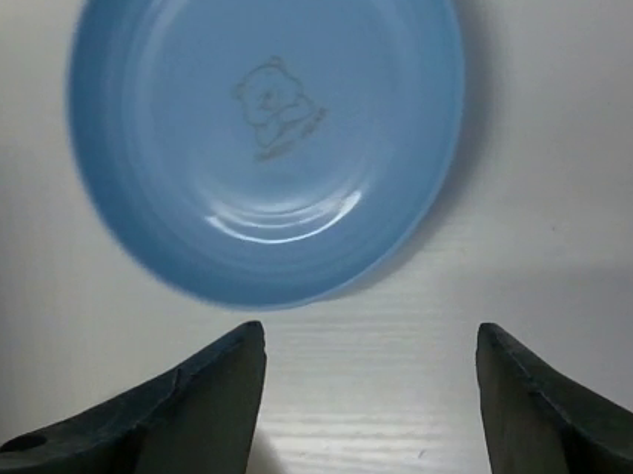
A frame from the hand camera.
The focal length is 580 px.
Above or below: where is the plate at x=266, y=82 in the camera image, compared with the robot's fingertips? above
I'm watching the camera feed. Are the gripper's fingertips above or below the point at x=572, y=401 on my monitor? above
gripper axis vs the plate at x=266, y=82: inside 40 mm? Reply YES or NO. NO
